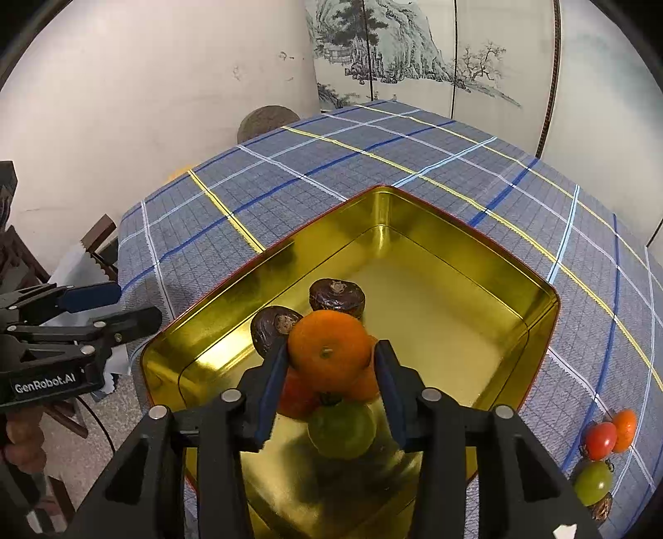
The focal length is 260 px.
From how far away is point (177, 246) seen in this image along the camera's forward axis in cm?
26.6

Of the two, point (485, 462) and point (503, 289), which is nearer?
point (485, 462)

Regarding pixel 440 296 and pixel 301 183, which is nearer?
pixel 440 296

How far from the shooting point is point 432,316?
7.02 inches

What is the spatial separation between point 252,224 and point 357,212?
126mm

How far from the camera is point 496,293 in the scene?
0.574ft

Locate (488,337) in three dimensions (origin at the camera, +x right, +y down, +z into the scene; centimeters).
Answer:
(11.9, 4.2, 16.1)

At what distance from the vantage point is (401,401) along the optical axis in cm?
7.5

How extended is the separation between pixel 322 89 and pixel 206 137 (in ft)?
2.706

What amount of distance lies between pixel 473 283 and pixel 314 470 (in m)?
0.184

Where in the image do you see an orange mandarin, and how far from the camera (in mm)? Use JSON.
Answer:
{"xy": [330, 351], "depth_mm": 103}

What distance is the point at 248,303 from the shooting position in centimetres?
18.4

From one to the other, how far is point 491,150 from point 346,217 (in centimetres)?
37.0

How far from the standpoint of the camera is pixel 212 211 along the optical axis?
0.298 m

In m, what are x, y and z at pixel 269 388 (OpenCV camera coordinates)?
(-0.021, 0.037, 0.081)

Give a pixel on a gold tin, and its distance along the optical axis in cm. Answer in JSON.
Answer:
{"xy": [489, 265], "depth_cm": 16.6}

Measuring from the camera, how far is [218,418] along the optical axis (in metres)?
0.063

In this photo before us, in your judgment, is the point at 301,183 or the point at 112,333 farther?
the point at 301,183

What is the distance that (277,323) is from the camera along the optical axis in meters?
0.156
